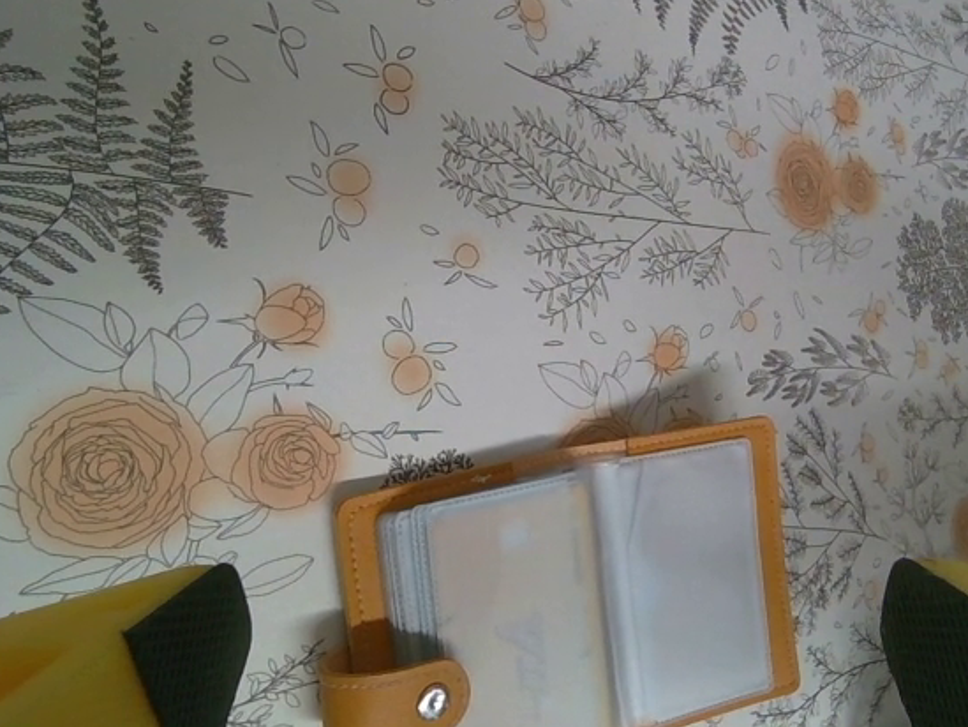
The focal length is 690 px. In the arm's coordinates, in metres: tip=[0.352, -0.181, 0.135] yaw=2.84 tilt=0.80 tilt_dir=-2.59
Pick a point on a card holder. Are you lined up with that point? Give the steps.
Card holder: pixel (686, 574)
Going straight down, the gripper lands at: (325, 510)
Offset right in the picture: about 0.119 m
Offset up in the picture: about -0.029 m
Picture right, in the arm's axes = (cos(yaw), sin(yaw)) = (cos(2.84), sin(2.84)) = (-0.955, 0.297)
Picture up, in the arm's axes = (-sin(yaw), cos(yaw)) = (-0.297, -0.955)
Move = offset right * picture right + offset up * picture up = 0.119 * (-0.955, 0.297) + (-0.029) * (-0.297, -0.955) = (-0.105, 0.063) m
Goal = tip + move = (0.352, -0.181) + (-0.105, 0.063) = (0.247, -0.118) m
Length of the move = sqrt((-0.105)^2 + 0.063^2) = 0.122 m
Lined up (within 0.02 m)? 0.122 >= 0.02, so no
